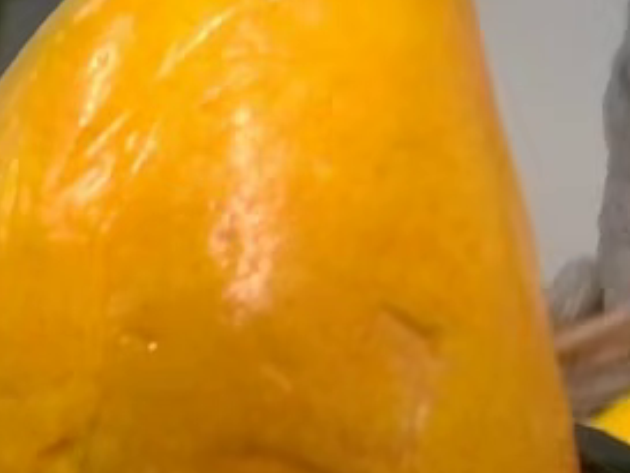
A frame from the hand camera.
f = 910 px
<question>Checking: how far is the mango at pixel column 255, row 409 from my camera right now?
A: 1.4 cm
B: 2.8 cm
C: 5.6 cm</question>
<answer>C</answer>
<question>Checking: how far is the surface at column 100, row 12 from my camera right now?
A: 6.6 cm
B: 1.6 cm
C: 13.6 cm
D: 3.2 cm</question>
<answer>A</answer>
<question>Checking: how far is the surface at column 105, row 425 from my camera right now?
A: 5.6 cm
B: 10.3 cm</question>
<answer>A</answer>
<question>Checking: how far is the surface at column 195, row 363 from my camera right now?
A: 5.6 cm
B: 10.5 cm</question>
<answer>A</answer>
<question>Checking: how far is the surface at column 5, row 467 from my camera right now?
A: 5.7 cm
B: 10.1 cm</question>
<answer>A</answer>
